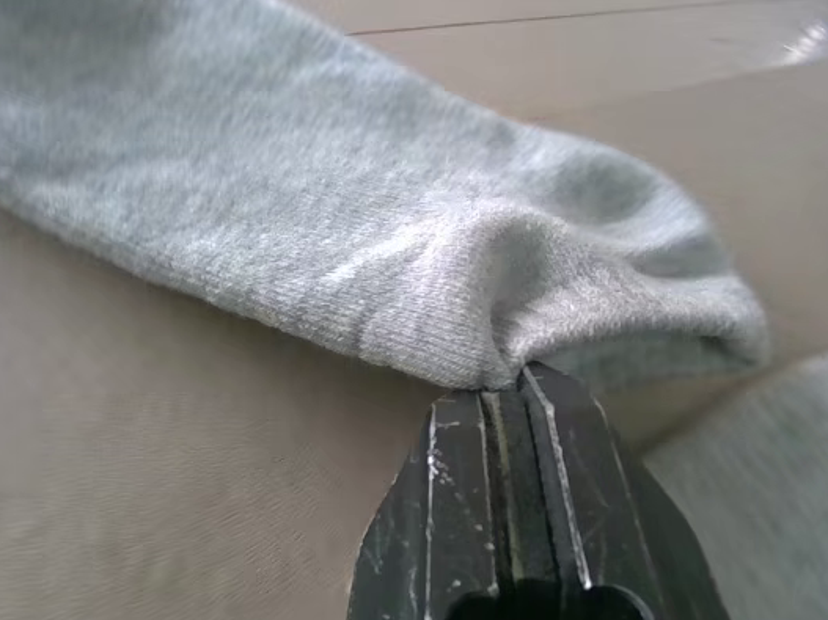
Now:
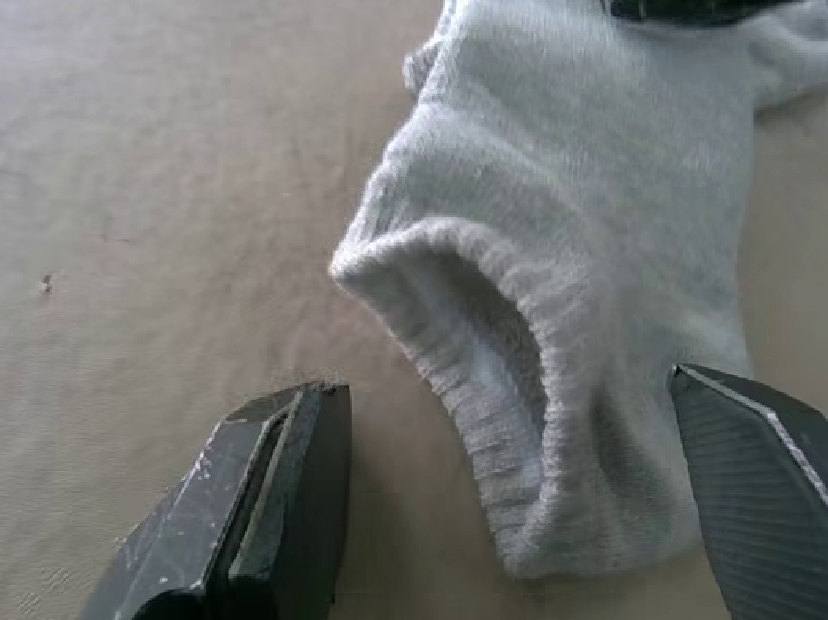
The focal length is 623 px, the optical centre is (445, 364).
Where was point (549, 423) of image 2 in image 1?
moved
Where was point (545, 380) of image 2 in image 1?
moved
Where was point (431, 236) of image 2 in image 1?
moved
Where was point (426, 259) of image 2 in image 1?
moved
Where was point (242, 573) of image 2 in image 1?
on the gripper
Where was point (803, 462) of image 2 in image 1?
on the gripper
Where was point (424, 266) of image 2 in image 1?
moved
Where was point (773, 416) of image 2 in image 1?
on the gripper
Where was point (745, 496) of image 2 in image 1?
on the gripper
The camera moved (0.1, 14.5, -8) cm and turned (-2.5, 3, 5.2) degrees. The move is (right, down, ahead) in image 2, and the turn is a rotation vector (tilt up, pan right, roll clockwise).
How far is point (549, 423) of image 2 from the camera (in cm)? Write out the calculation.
Match in image 1: it moved, so can't triangulate
Depth by eye ≈ 9.9 cm
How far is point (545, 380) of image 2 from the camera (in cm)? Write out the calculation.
Match in image 1: it moved, so can't triangulate
Depth by eye ≈ 9.9 cm
